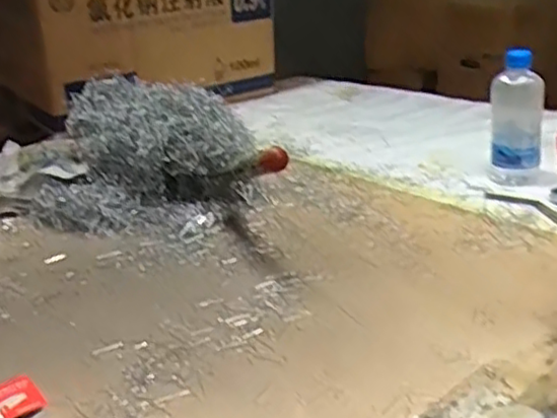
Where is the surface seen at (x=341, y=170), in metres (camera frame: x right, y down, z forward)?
(0.094, -0.057, 1.049)

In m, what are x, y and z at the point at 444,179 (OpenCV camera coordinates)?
(0.230, -0.041, 0.971)

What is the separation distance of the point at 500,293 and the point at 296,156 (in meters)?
0.484

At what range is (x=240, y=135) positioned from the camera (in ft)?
3.214

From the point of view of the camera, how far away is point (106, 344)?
0.657 m

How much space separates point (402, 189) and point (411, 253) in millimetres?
191

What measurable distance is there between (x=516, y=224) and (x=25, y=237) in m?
0.603

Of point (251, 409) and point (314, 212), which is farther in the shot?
point (314, 212)

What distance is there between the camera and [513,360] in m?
0.593

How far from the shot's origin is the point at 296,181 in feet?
3.299

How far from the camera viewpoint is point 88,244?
0.876m

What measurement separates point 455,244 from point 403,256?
0.064m

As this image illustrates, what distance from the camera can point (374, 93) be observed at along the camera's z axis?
1.428 meters

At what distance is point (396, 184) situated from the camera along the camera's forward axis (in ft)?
3.227

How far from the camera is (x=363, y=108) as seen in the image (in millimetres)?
1346

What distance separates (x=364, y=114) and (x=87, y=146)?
51.4cm

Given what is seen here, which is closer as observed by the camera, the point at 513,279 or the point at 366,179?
the point at 513,279

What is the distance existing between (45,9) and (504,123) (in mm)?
735

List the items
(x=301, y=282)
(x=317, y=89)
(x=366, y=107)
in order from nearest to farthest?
(x=301, y=282)
(x=366, y=107)
(x=317, y=89)

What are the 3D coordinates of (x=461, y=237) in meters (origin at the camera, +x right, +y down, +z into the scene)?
(0.211, 0.033, 0.812)

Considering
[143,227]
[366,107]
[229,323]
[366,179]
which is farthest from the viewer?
[366,107]

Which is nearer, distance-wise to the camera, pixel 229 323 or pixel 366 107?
pixel 229 323

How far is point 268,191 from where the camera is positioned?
3.149 feet
